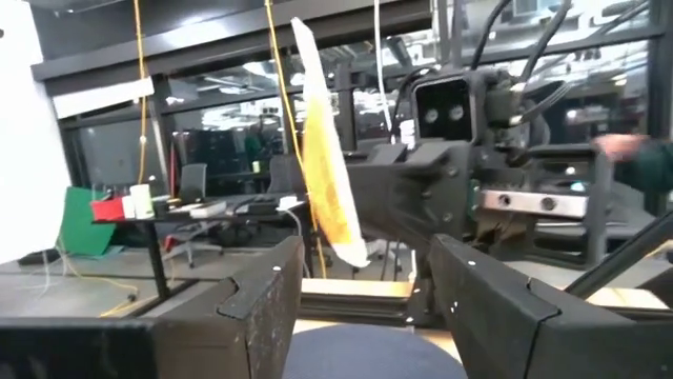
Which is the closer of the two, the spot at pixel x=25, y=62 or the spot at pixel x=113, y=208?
The spot at pixel x=113, y=208.

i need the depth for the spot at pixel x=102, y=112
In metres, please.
4.39 metres.

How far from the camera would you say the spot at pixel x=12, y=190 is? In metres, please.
4.04 metres.

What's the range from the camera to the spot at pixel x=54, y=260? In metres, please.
4.48 metres.

